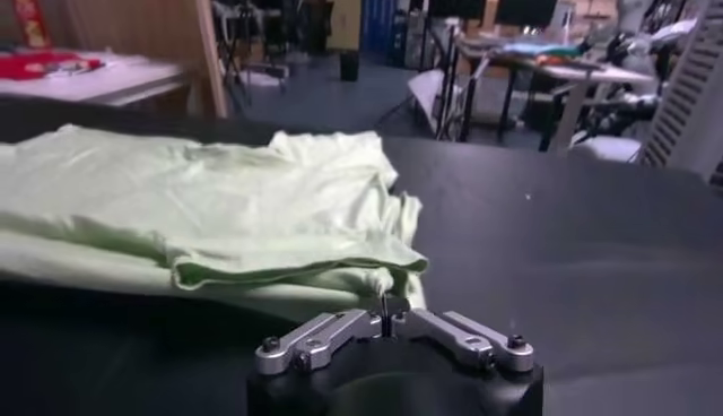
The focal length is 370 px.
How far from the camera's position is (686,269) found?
0.344 metres

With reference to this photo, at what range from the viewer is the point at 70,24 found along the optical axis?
1.365 m

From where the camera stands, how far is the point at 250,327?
10.42 inches

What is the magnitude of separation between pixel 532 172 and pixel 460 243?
22.9 cm

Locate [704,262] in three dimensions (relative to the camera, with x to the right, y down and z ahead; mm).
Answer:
(327, 47, 354)

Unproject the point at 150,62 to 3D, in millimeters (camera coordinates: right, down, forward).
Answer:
(-655, -464, 1133)

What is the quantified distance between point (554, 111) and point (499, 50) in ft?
1.802

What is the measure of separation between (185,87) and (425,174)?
3.513ft

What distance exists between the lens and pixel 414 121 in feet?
11.504

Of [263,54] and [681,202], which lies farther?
[263,54]

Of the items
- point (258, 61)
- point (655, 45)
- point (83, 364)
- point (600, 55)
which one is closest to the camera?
point (83, 364)

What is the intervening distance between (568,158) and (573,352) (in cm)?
40.6

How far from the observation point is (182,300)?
28.4 cm

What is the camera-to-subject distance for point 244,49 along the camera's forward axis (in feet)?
15.456

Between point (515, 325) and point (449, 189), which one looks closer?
point (515, 325)

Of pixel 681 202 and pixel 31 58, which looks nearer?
pixel 681 202

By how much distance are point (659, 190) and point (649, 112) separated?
3.170 feet

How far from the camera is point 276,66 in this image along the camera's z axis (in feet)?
15.987

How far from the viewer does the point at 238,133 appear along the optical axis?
0.599 metres

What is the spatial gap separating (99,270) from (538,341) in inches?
11.80

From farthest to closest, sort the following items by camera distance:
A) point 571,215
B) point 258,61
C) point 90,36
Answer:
1. point 258,61
2. point 90,36
3. point 571,215

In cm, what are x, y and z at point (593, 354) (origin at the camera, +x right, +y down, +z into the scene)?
(15.9, 9.7, 25.5)

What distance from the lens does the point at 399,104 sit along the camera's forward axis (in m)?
3.974
